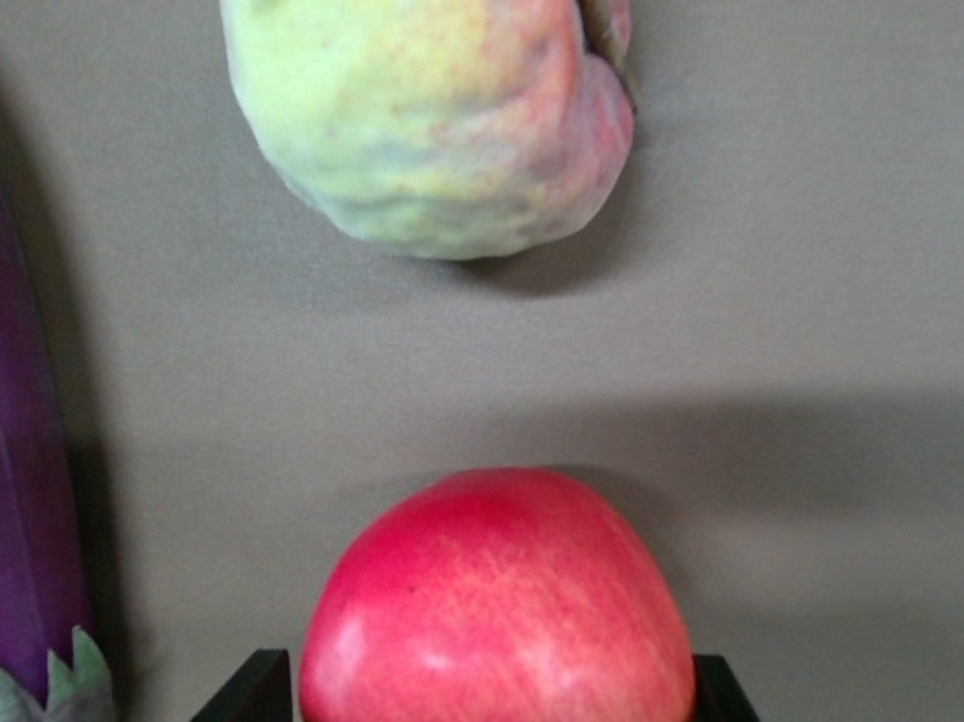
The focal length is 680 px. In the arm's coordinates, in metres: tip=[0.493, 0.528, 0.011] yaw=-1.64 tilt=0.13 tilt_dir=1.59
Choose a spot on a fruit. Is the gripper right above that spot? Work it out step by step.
Fruit: pixel (495, 682)
Going straight down, the gripper lands at: (496, 670)
Gap right in the picture ≈ 0.010 m
Gap up in the picture ≈ 0.025 m
Picture right, in the arm's axes = (cos(yaw), sin(yaw)) = (cos(-1.64), sin(-1.64)) = (-0.069, -0.998)
Picture up, in the arm's axes = (-sin(yaw), cos(yaw)) = (0.998, -0.069)
Move = gap right · picture right + gap up · picture up = 0.010 · (-0.069, -0.998) + 0.025 · (0.998, -0.069) = (0.024, -0.012) m
Goal = tip + move = (0.493, 0.528) + (0.024, -0.012) = (0.517, 0.516) m
Length of the move = √(0.024² + (-0.012)²) = 0.027 m
Lined up (within 0.02 m)? 0.027 ≥ 0.02, so no
